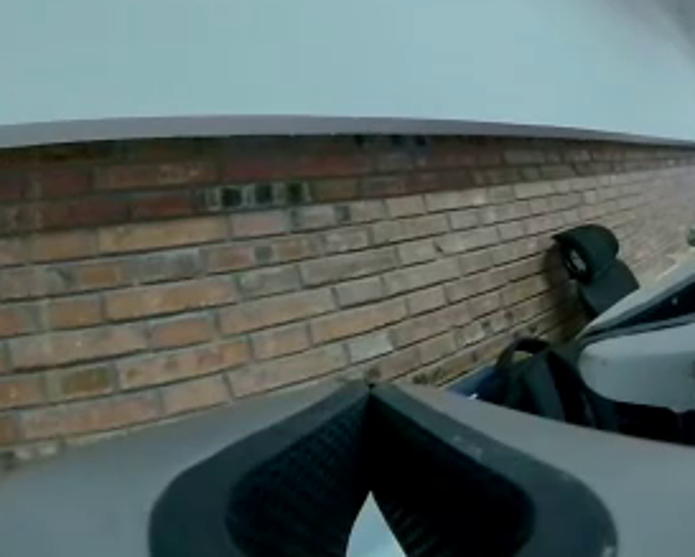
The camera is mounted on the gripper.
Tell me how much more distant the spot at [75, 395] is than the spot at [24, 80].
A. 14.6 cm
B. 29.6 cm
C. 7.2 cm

A. 14.6 cm

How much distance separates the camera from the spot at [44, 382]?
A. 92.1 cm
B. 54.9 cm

B. 54.9 cm

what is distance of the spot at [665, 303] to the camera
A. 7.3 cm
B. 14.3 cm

B. 14.3 cm

